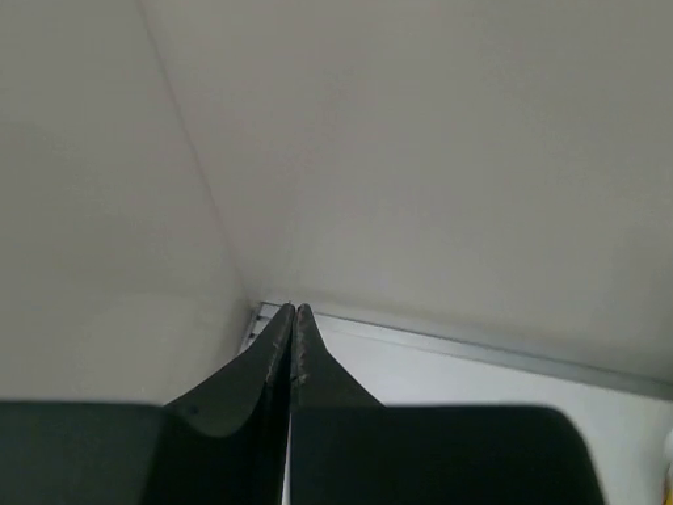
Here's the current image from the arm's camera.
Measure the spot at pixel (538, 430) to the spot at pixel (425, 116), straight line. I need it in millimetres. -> They're about 386 mm apart.
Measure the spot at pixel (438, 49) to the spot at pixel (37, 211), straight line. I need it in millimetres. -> They're about 287 mm apart.
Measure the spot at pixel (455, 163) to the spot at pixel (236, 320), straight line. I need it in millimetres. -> They're about 418 mm apart.
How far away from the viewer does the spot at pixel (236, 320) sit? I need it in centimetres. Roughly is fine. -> It's roughly 73 cm from the lens.
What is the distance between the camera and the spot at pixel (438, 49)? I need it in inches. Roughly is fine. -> Roughly 14 in.
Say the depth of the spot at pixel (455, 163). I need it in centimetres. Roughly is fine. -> Somewhere near 43 cm.
